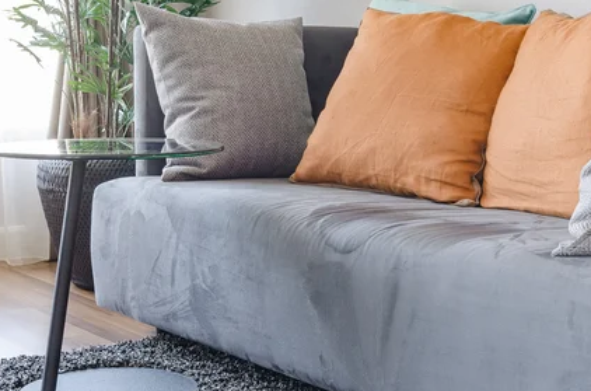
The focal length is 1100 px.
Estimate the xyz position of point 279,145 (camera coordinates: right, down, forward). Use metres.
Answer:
(-0.04, -0.13, 2.84)

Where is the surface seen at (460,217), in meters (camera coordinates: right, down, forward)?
(0.32, 0.04, 2.15)

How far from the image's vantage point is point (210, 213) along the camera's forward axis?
2.44m

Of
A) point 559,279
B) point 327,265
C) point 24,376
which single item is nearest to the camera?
point 559,279

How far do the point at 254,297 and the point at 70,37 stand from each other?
179 cm

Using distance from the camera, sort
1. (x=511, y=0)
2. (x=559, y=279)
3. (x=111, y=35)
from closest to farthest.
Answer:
1. (x=559, y=279)
2. (x=511, y=0)
3. (x=111, y=35)

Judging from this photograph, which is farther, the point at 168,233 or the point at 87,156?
the point at 168,233

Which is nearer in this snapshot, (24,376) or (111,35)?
(24,376)

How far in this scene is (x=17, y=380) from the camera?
2478 millimetres

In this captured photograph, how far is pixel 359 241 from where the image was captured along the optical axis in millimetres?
2045

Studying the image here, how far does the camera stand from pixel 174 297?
258 centimetres

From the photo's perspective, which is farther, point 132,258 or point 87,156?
point 132,258

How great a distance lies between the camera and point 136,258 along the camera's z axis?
2.70 meters

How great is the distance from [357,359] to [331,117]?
82 centimetres

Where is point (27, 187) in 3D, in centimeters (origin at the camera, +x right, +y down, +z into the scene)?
(-98, -3, 405)

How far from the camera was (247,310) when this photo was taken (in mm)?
2340

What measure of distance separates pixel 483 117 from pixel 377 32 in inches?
16.8

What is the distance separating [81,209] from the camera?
347 cm

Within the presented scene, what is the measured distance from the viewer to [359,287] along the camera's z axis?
202cm

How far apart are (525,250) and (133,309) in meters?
1.27

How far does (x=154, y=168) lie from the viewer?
2961mm

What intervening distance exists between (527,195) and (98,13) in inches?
76.4

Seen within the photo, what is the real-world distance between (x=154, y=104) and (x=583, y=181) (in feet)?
4.70
